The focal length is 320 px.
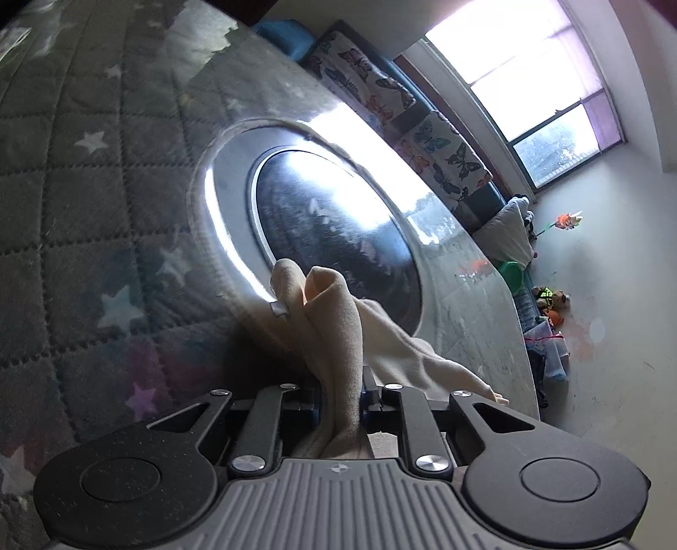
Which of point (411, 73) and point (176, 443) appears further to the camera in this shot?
point (411, 73)

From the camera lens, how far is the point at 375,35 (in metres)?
1.338

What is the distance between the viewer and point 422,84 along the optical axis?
5.966 feet

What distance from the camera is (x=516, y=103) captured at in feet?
6.829

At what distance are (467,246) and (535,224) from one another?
103.06 inches

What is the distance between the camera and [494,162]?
2.456m

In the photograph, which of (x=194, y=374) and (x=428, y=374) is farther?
(x=428, y=374)

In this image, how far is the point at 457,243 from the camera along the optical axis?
577 millimetres

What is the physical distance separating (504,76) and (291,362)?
294.6 centimetres

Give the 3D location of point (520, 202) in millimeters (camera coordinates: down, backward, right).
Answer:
(-731, -2090, 1418)

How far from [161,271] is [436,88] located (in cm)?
263.2

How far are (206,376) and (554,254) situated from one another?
2.945 metres

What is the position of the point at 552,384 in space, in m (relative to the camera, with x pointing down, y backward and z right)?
(0.645, -1.837, 1.548)

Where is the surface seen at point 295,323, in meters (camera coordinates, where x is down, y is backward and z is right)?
(0.014, -0.154, -0.022)

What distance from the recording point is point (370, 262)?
30.7cm

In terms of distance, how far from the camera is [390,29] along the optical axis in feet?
4.275

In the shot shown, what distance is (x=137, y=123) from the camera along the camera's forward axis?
0.163m

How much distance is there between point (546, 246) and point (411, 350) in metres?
2.891

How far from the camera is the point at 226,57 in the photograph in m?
0.287

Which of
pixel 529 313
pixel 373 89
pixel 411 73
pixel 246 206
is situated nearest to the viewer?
pixel 246 206

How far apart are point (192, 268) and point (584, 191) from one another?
3.336 metres

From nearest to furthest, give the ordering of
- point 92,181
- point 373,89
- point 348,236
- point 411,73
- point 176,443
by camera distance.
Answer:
1. point 176,443
2. point 92,181
3. point 348,236
4. point 373,89
5. point 411,73

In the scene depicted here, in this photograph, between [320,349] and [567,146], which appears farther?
[567,146]
